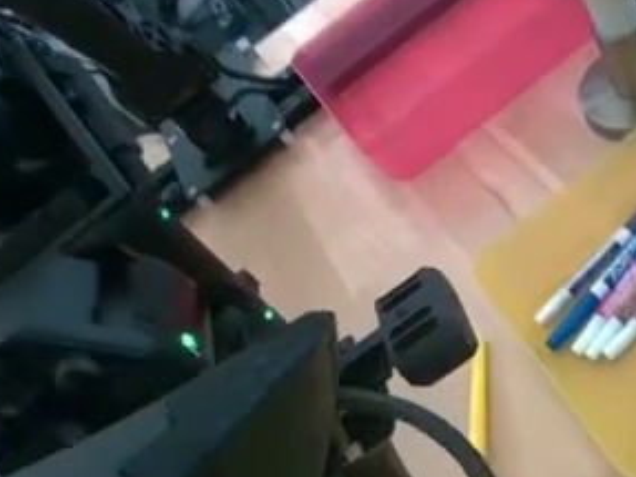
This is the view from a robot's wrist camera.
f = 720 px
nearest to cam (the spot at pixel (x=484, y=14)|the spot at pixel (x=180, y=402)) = The spot at pixel (x=180, y=402).
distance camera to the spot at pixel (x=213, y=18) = 262 centimeters.
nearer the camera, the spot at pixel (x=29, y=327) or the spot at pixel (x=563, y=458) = The spot at pixel (x=29, y=327).
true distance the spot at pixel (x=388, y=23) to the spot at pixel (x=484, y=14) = 10 centimeters.
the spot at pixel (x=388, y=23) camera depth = 74 centimeters.
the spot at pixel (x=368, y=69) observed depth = 76 centimeters.
